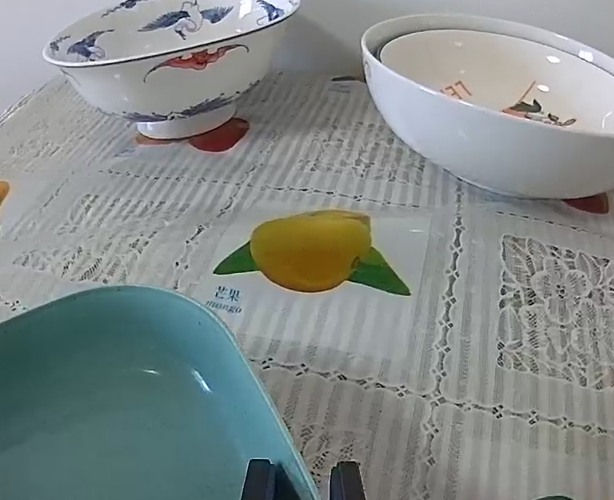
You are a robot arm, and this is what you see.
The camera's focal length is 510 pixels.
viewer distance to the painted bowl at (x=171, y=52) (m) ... 0.255
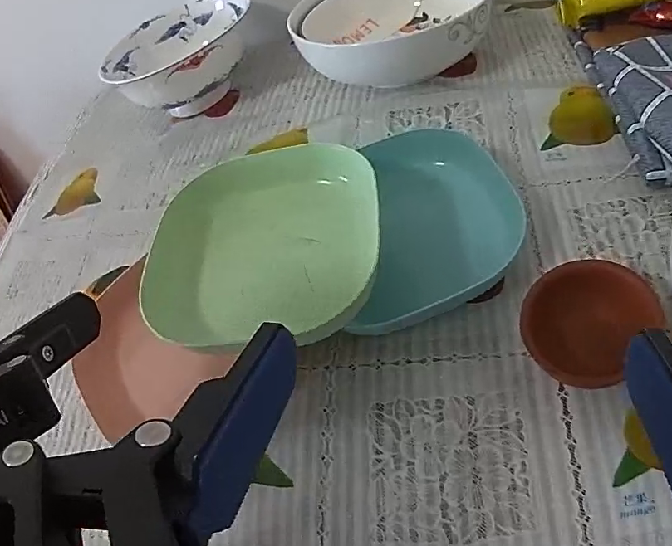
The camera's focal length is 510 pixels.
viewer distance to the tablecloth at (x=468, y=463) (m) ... 0.230
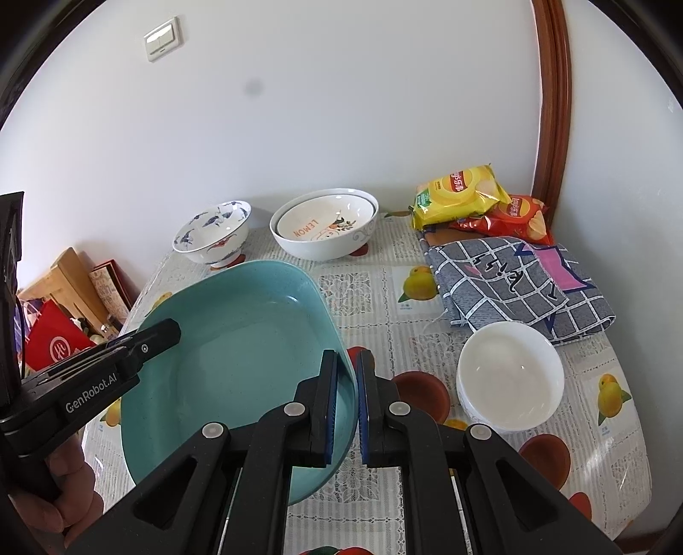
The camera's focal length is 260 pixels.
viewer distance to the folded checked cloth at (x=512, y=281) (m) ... 0.323
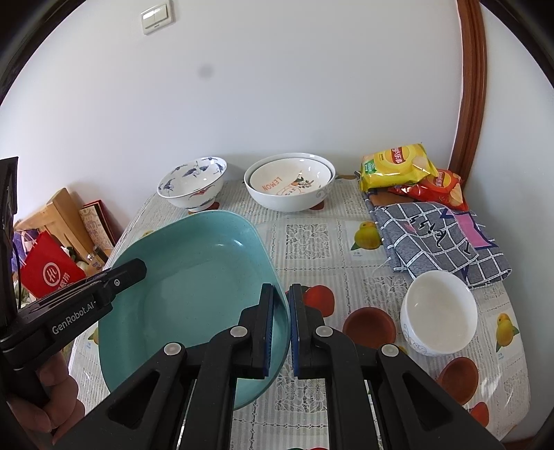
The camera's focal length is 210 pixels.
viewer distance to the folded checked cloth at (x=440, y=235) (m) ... 0.315
